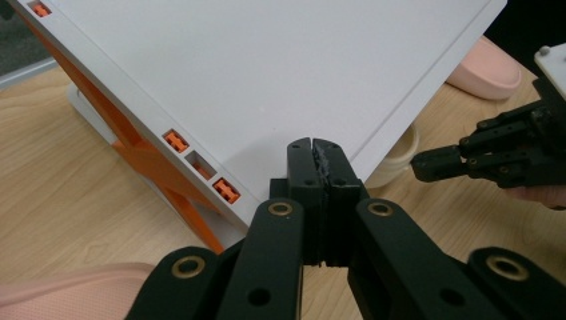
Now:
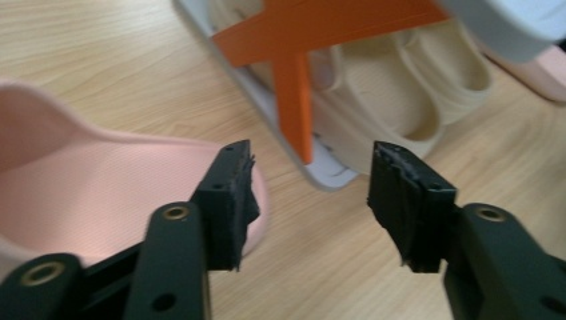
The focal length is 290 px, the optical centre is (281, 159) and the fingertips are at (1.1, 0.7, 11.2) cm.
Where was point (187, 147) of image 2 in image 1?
[97, 281]
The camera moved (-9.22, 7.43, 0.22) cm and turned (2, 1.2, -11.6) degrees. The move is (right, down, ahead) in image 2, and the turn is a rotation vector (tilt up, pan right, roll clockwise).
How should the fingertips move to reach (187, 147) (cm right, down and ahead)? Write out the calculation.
Same point in image 1: (97, 281)
Lens distortion: small
With the camera's turn undone = (97, 281) rotated by (-2, -1.2, 11.6) degrees = (63, 253)
Parallax in x = 63 - 187 = -124 px
Pixels from centre = 63 - 281 = -218 px
Depth = (focal length * move right - pixels from centre * move ahead) / parallax = (290 * (-9.22) - (-218) * 0.22) / (-124) = (-2673.8 - (-47.96)) / (-124) = -2625.84 / (-124) = 21.2 cm
Right of the camera = (x - centre x) * depth / focal length = (187 - 281) * 21.2 / 290 = -6.9 cm
Down from the camera = (y - centre y) * depth / focal length = (147 - 159) * 21.2 / 290 = -0.9 cm
From the fingertips = (right, down, depth) - fingertips = (-6.9, -0.9, 21.2) - (1.1, 0.7, 11.2) = (-8.0, -1.6, 10.0) cm
If I closed now, would that point be between the fingertips? no
